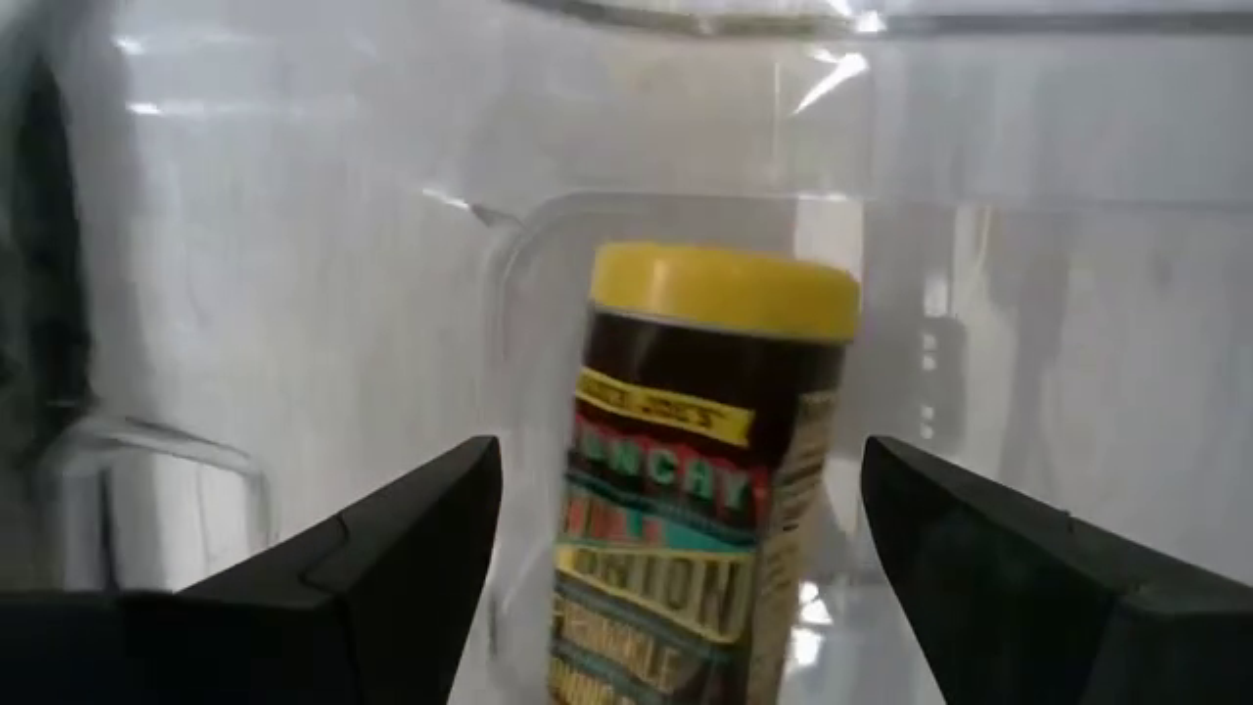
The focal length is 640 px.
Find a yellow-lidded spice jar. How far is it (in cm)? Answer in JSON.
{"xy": [707, 470], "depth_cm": 9.6}
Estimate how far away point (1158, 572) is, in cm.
6.2
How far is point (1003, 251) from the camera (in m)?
0.136
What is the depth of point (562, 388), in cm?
15.6
